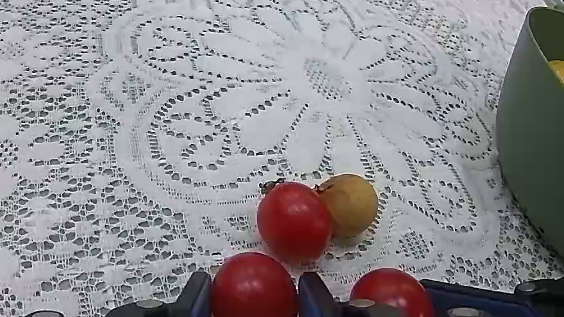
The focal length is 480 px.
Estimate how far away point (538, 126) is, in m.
0.207
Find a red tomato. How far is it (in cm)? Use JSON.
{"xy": [252, 291], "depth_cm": 14.2}
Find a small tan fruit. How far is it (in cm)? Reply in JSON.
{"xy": [348, 195], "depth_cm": 19.0}
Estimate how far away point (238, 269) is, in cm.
14.7
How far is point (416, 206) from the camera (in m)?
0.228
